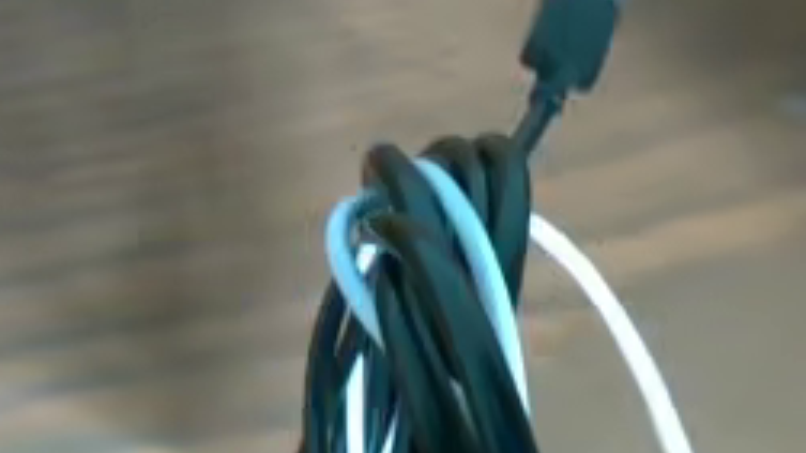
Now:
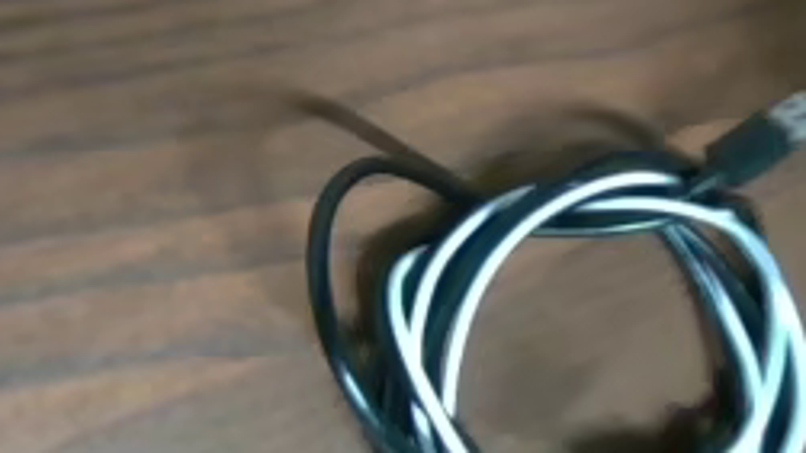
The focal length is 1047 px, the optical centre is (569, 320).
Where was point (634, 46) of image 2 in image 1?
[614, 151]
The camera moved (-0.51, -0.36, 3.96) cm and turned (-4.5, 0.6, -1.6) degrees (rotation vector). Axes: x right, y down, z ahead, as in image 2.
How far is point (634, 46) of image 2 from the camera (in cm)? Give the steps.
Same point in image 1: (614, 151)
Lens distortion: small
Corrected for the turn = (614, 151) rotated by (4.5, -0.6, 1.6) degrees = (610, 67)
Shift in x = 610 - 634 = -24 px
Pixels from centre = 610 - 569 = 41 px
Depth = (focal length * move right - pixels from centre * move ahead) / shift = (1047 * (-0.51) - 41 * 3.96) / (-24) = (-533.97 - 162.36) / (-24) = -696.33 / (-24) = 29.0 cm
